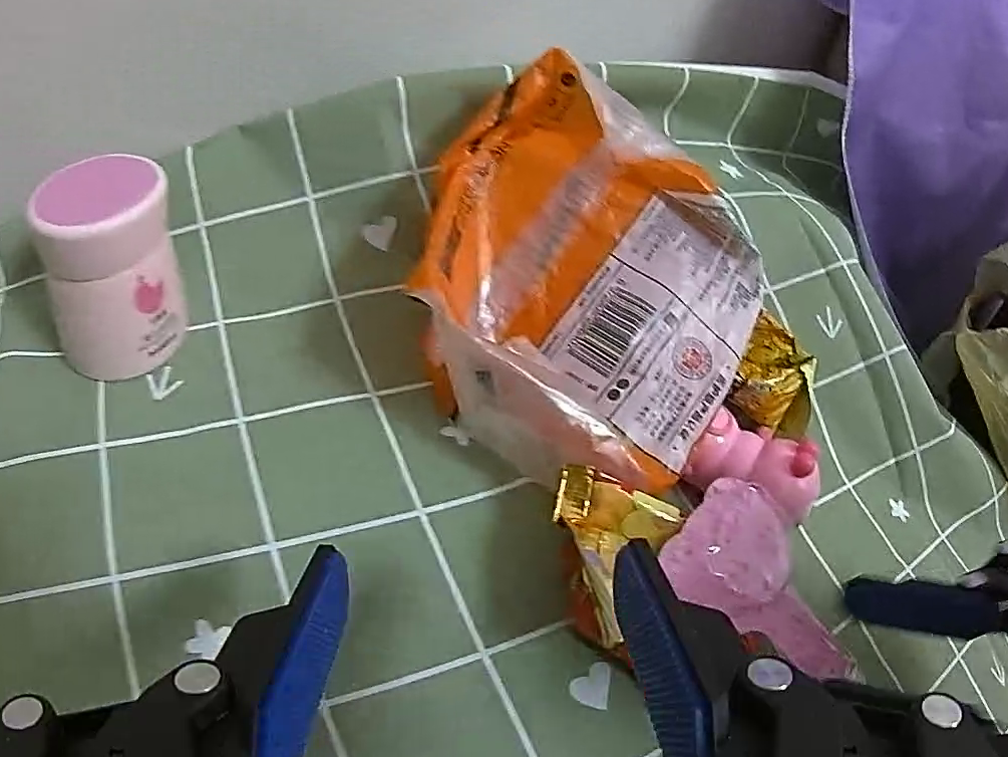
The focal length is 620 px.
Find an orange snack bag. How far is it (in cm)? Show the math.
Position in the image: (586, 274)
Endpoints: (439, 179), (720, 404)
Apparent size = √((720 − 439)² + (404 − 179)²) = 360 px
True size ≈ 12.4 cm
Distance = focal length × true size / apparent size = 620 × 12.4 / 360 = 21.4 cm
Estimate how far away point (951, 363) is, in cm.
28.5
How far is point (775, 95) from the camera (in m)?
0.277
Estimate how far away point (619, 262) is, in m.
0.211
